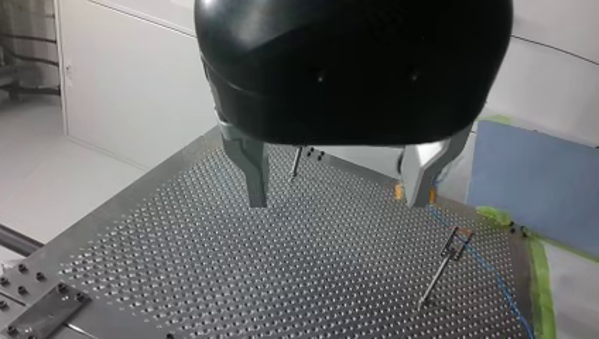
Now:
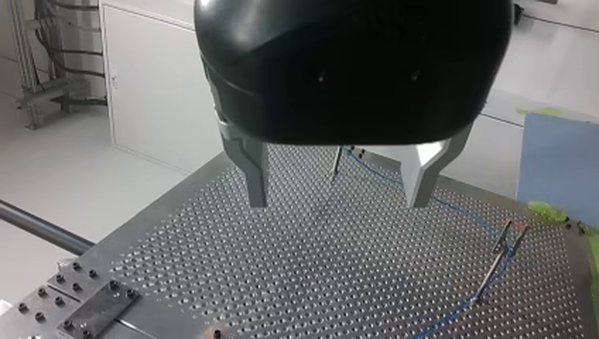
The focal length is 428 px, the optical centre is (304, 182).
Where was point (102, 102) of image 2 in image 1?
[55, 91]
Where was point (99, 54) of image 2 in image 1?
[52, 41]
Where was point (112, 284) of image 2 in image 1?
[60, 287]
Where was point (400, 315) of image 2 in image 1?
[351, 317]
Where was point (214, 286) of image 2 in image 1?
[167, 288]
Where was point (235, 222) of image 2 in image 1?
[191, 223]
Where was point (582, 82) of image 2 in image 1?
[531, 93]
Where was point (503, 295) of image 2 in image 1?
[449, 297]
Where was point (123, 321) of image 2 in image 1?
[72, 325]
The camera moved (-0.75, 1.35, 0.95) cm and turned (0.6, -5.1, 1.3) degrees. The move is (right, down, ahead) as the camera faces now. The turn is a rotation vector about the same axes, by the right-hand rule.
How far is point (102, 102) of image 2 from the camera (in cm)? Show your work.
Match in image 1: (55, 91)
Lens distortion: small
Without the rotation = (55, 91) rotated by (-0.6, 5.1, -1.3) degrees = (102, 105)
Shift in y = 105 - 102 = 3 px, too small to triangulate
Depth: about 231.3 cm
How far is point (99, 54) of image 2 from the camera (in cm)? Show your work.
Match in image 1: (52, 41)
Lens distortion: small
Without the rotation = (52, 41) rotated by (-0.6, 5.1, -1.3) degrees = (99, 57)
Shift in y = 57 - 54 = 3 px, too small to triangulate
Depth: about 217.5 cm
